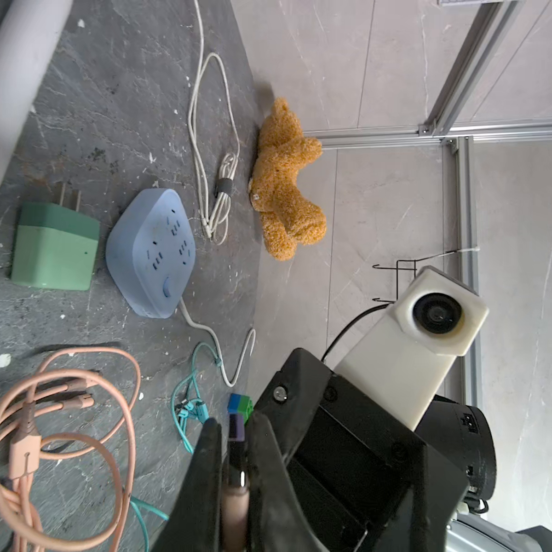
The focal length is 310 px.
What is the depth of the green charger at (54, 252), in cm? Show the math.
Real size ≈ 4.6 cm
Edges: (49, 289), (61, 205)
Size in the image = sqrt((61 - 49)^2 + (289 - 205)^2) = 85 px
Depth = focal length * real size / size in the image = 310 * 4.6 / 85 = 16.8 cm
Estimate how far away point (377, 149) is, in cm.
80.9
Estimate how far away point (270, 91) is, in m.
0.709
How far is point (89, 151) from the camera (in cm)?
23.1
